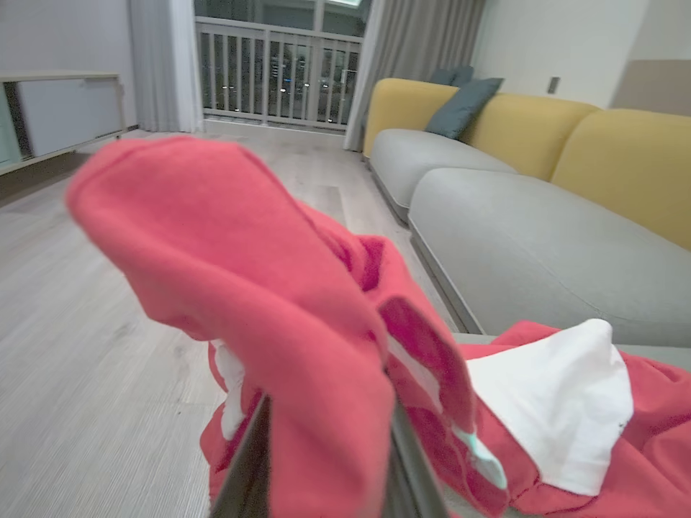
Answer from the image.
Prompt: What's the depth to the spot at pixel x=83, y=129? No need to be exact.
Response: 195 cm

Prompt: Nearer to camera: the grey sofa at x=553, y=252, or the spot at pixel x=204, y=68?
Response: the grey sofa at x=553, y=252

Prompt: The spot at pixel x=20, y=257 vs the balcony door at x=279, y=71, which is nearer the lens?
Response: the spot at pixel x=20, y=257

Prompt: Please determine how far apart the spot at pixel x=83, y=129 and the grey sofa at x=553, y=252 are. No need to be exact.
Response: 237 cm

